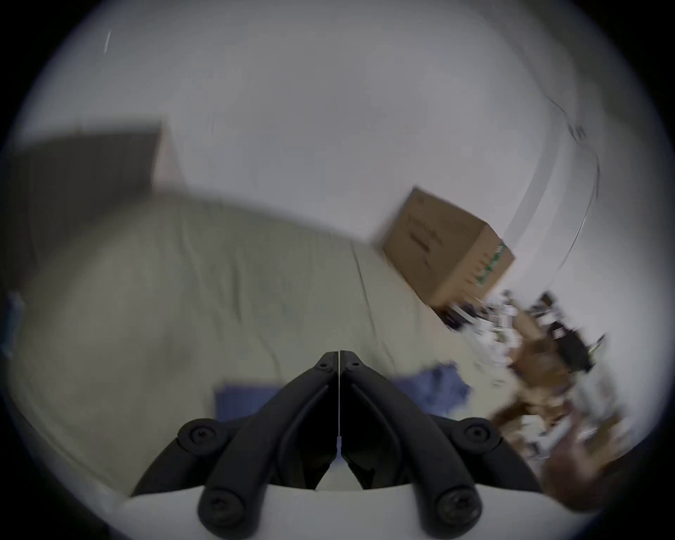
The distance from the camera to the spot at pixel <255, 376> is 30 centimeters.
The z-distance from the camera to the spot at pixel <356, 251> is 103 centimeters.
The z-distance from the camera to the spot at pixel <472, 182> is 127 centimeters.
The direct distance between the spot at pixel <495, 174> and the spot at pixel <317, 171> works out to 155 centimeters.
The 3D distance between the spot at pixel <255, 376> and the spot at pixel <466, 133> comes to 174 centimeters.
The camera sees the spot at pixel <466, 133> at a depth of 101 centimeters.
